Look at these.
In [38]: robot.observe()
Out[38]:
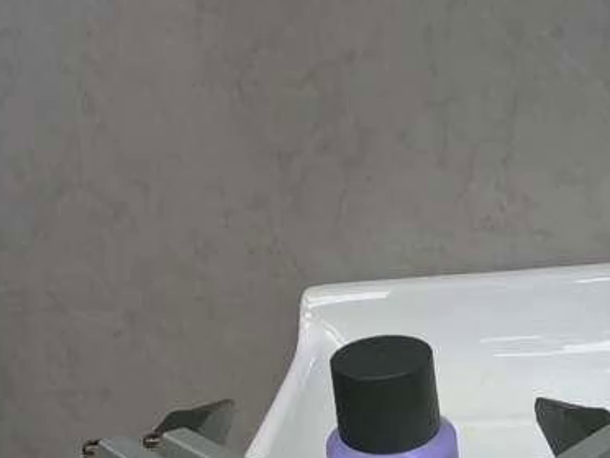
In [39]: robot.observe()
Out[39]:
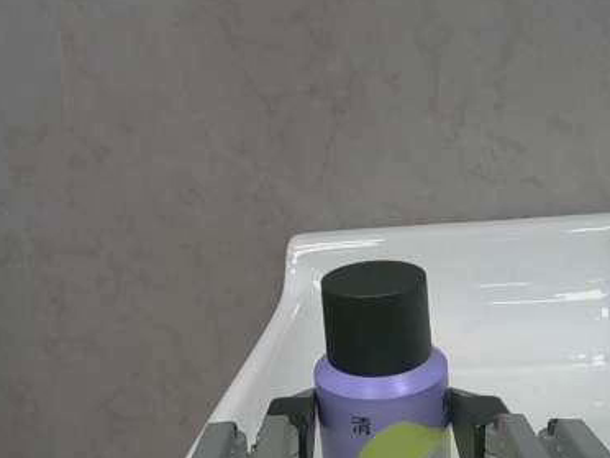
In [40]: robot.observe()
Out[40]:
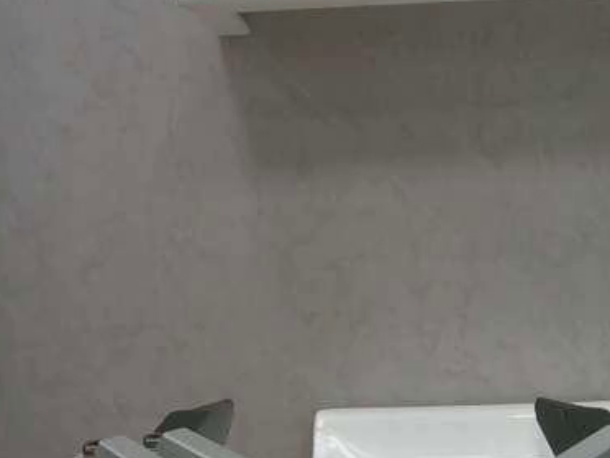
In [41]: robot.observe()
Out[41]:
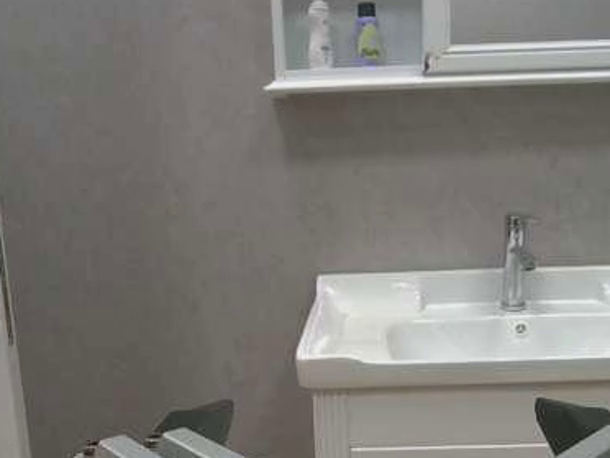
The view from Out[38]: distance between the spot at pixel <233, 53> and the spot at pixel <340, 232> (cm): 14
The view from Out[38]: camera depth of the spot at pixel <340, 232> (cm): 46
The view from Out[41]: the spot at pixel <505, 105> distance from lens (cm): 128
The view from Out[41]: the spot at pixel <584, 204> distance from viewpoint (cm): 129
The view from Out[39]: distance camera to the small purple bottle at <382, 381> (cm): 19
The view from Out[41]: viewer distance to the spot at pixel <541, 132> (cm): 128
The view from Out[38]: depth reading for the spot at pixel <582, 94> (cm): 41
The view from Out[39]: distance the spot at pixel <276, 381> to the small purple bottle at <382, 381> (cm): 15
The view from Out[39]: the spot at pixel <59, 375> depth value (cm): 54
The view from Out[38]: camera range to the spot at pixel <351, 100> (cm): 44
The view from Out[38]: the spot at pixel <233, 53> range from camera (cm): 44
